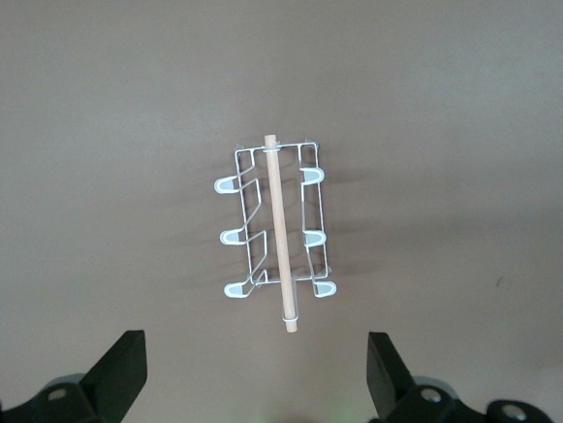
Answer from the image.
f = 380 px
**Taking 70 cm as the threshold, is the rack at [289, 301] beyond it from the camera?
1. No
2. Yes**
1

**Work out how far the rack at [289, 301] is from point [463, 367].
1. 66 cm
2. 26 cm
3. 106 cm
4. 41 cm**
4

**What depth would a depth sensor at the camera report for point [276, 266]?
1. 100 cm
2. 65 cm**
2

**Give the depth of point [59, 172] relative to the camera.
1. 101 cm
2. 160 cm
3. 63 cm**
3

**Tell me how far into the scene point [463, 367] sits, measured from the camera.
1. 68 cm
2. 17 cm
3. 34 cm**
1

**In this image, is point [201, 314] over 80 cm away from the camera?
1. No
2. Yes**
1

